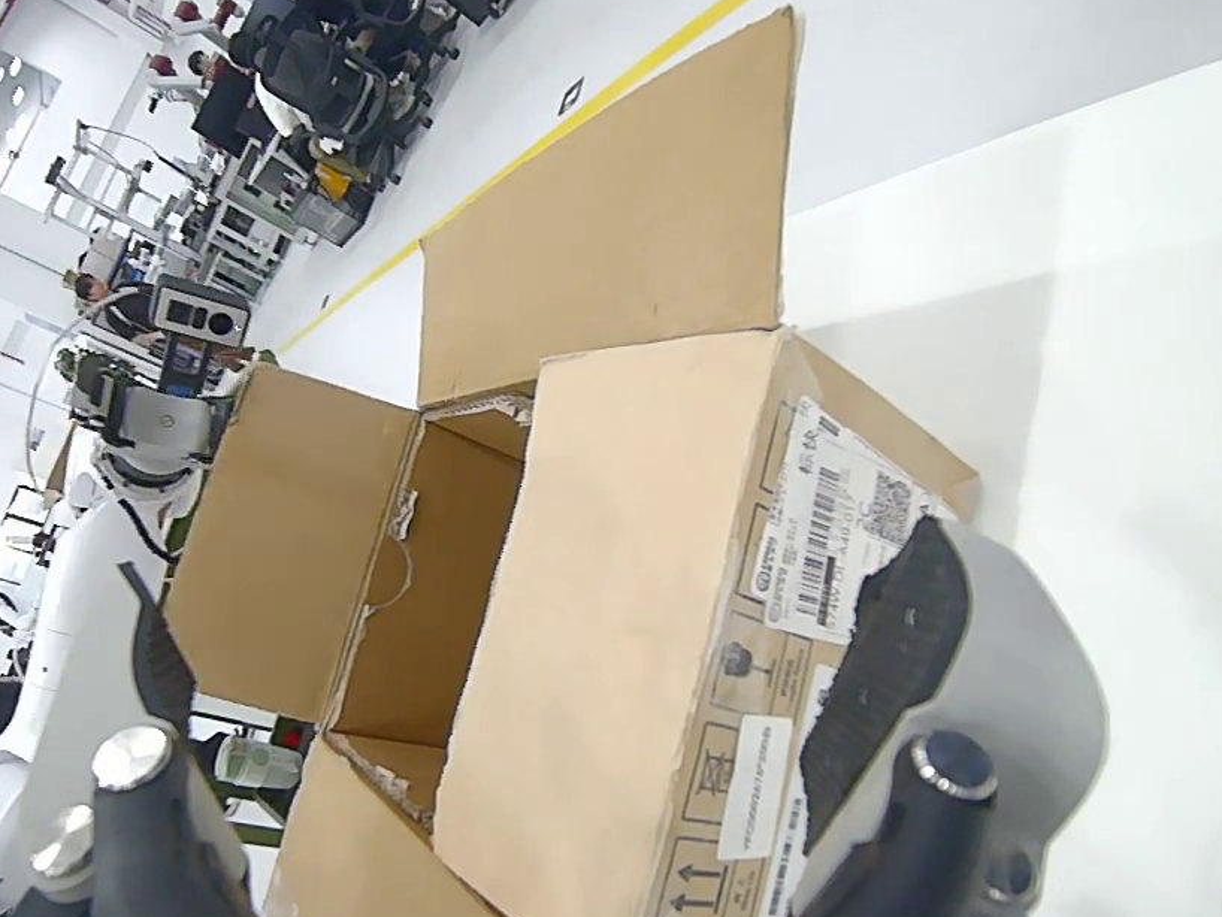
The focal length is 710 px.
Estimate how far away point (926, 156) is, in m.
1.20
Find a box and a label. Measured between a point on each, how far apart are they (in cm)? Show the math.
Box: pixel (519, 589), depth ~ 30.8 cm
Label: pixel (750, 814), depth ~ 24.7 cm
Gap in the image plane ~ 11.2 cm
Depth gap = 30.8 - 24.7 = 6.1 cm
Distance = sqrt(gap in the image plane**2 + depth gap**2) = sqrt(11.2**2 + 6.1**2) = 12.8 cm
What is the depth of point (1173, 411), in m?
0.27
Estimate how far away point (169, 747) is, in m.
0.08
